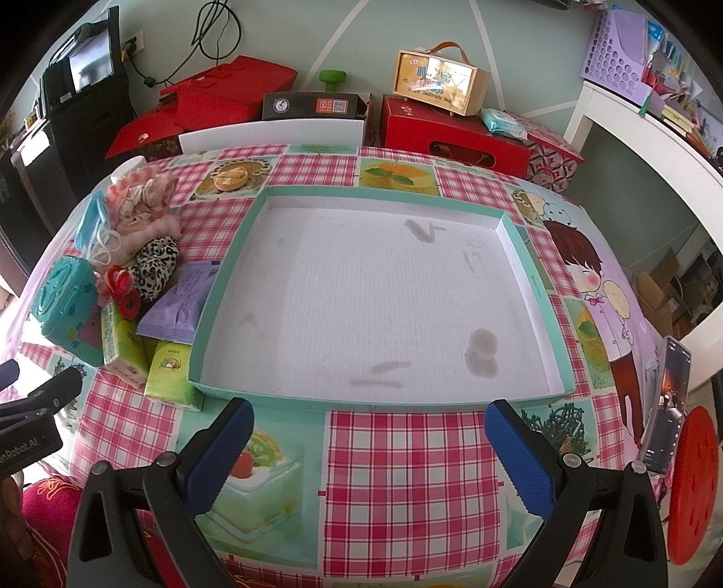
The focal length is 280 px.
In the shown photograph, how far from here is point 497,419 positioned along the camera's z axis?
0.092 metres

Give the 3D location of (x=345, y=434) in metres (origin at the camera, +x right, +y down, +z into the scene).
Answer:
(-0.014, 0.079, 0.179)

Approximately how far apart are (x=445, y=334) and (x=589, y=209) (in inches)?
42.59

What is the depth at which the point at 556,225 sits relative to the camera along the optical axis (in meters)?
0.352

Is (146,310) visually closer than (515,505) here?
No

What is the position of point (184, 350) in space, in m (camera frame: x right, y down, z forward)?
(-0.137, 0.024, 0.175)

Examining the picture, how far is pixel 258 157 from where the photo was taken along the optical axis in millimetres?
376

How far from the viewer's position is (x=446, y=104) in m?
0.479

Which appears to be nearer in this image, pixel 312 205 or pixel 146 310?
pixel 146 310

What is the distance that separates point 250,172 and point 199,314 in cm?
28.0

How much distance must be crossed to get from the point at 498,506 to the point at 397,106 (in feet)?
2.304

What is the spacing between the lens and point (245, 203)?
31.0 centimetres

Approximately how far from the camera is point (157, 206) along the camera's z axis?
229 mm

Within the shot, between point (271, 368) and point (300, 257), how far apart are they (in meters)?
0.116

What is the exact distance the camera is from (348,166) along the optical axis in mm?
369

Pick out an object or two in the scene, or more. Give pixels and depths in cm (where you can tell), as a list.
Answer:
- leopard scrunchie (156, 267): 20.5 cm
- wooden box (441, 86): 45.1 cm
- shallow teal tray (531, 269): 25.0 cm
- phone (669, 403)
- purple wipes pack (181, 308): 18.1 cm
- turquoise plastic case (68, 308)

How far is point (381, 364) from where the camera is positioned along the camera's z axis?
0.681ft

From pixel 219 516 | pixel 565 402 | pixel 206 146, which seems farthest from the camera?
pixel 206 146
